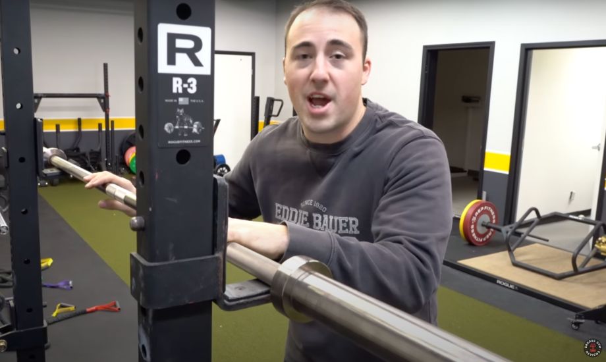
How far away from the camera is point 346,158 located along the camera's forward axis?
129cm

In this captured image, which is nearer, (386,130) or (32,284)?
(386,130)

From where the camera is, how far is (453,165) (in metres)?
10.1

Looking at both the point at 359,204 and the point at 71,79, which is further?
the point at 71,79

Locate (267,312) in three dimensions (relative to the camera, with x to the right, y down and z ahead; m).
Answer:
(-0.26, 0.97, 3.81)

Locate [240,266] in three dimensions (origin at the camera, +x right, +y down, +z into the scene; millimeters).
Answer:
(-96, 131, 785)

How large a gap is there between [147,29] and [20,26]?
1798 millimetres

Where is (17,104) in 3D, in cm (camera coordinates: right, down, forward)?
(-117, -31, 211)

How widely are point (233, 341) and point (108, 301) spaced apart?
1.12m

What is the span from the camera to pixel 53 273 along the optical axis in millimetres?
4359

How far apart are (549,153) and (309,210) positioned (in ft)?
19.9

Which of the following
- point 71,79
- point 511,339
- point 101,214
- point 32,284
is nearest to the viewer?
point 32,284

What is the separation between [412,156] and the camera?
1165 millimetres

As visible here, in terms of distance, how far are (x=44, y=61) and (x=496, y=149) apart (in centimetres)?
674

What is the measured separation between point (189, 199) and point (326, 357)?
768 mm

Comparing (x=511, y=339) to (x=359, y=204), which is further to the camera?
(x=511, y=339)

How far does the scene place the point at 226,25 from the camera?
907 cm

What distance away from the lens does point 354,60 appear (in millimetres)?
1235

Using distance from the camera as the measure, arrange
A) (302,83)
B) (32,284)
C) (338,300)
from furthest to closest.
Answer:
(32,284) → (302,83) → (338,300)

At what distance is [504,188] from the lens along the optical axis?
6.19 metres

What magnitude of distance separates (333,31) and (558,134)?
624 centimetres

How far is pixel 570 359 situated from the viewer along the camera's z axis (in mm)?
3275

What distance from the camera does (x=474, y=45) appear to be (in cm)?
630
